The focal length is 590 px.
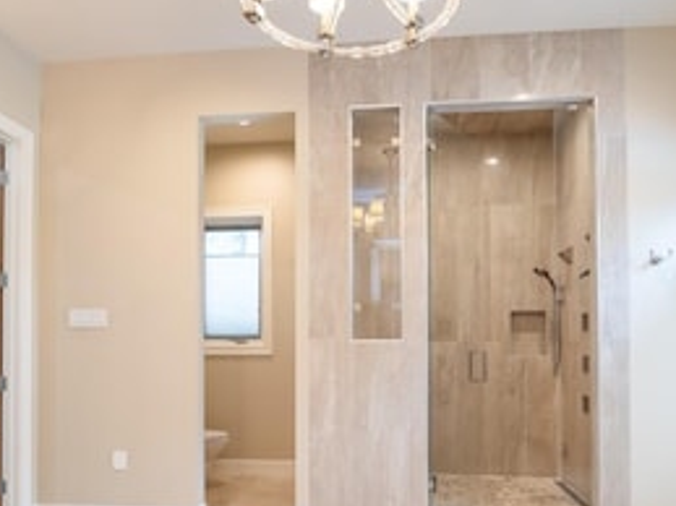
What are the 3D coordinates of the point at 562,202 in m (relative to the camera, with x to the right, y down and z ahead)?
(1.69, -0.33, 4.39)

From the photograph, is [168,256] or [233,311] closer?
[168,256]

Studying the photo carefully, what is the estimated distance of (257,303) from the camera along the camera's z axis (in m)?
5.09

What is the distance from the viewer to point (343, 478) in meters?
3.15

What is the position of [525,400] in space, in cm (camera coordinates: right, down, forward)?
(151, 121, 448)

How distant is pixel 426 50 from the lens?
3476 mm

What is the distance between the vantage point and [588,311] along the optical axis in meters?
3.46

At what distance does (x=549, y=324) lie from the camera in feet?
14.8

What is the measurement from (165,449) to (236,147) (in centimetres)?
275

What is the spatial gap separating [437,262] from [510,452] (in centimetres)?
164

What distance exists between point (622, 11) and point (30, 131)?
3323mm

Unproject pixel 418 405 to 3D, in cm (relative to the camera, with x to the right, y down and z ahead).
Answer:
(46, 88, 316)

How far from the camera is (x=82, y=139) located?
3.70m

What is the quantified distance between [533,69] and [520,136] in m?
1.50

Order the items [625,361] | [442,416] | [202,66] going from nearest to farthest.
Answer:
[625,361]
[202,66]
[442,416]

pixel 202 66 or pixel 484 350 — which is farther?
pixel 484 350

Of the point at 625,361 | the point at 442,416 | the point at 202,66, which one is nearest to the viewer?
the point at 625,361

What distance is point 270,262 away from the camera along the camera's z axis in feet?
16.6

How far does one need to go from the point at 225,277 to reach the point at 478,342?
7.29 feet

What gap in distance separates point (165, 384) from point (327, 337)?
0.98 meters

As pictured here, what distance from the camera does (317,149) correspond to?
3.50 metres

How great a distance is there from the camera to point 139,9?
3239 mm
